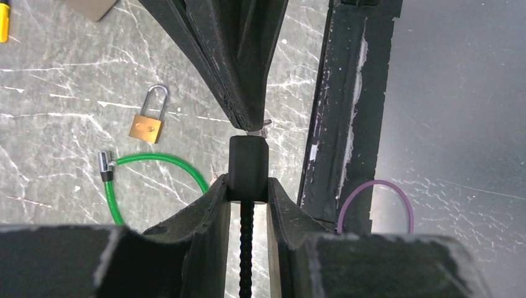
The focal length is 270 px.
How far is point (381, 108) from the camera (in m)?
0.48
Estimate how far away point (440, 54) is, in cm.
48.4
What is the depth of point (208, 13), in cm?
10.3
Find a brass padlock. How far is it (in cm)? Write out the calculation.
Location: (147, 126)
Opposite edges: (142, 139), (161, 84)
Size in the image = √((161 - 142)² + (139 - 84)²) = 58 px
Physical size ≈ 11.7 cm
Distance from the camera = focal length × physical size / size in the image = 270 × 11.7 / 58 = 54.5 cm
